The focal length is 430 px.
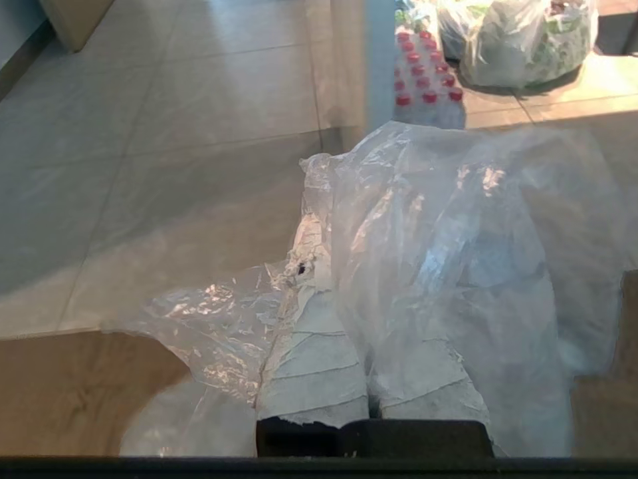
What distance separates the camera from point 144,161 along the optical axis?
1.283m

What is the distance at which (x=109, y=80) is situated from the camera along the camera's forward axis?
166.5 cm

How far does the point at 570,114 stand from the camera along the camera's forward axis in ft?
4.165

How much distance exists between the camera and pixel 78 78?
1699 millimetres

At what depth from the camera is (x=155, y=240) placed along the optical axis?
1.055 meters

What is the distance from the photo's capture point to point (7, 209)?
3.906 ft

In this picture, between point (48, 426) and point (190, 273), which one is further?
point (190, 273)

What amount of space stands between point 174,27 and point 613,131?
1791 mm

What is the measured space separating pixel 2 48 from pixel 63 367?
1523 mm

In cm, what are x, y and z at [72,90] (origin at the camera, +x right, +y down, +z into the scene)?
(-95.9, -57.5, 163.3)

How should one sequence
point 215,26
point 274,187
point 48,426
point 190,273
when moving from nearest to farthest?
point 48,426 < point 190,273 < point 274,187 < point 215,26

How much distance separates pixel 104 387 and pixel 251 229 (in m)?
0.464

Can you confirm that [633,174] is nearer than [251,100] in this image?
Yes

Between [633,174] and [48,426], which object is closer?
[48,426]

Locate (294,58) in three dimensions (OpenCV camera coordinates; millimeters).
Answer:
(-98, -684, 1627)

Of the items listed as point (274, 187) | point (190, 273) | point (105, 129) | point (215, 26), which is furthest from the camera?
point (215, 26)

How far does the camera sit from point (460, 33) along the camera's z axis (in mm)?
1424

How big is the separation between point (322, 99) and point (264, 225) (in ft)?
1.895

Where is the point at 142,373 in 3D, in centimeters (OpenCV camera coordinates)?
(-34.5, 26.1, 82.4)

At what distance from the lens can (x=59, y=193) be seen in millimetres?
1216

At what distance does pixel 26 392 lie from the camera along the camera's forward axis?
0.818m

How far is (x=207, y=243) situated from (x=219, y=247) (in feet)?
0.113

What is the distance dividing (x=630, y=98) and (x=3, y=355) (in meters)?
1.780
